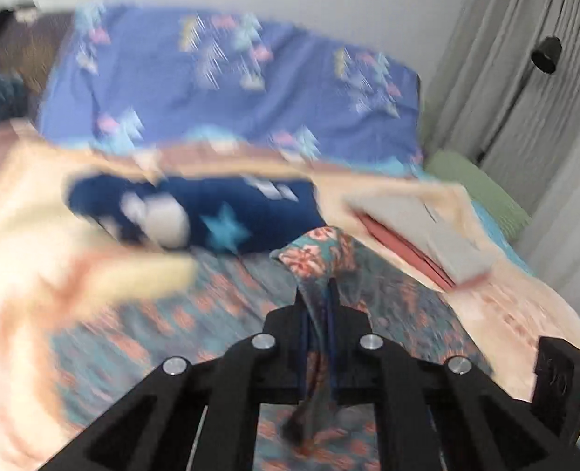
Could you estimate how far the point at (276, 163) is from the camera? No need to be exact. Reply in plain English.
Seen from the camera, the point at (276, 163) lies at a depth of 0.65 meters.

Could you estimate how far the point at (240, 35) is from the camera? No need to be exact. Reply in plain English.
Seen from the camera, the point at (240, 35) lies at a depth of 0.81 meters.

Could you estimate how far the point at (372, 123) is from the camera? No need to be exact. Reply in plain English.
Seen from the camera, the point at (372, 123) lies at a depth of 1.07 meters.

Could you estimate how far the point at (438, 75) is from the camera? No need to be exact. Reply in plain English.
Seen from the camera, the point at (438, 75) lies at a depth of 1.32 meters.

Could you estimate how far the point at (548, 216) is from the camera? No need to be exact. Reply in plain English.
Seen from the camera, the point at (548, 216) lies at a depth of 0.83 meters.

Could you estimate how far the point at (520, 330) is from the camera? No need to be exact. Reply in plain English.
Seen from the camera, the point at (520, 330) lies at a depth of 0.36 meters.

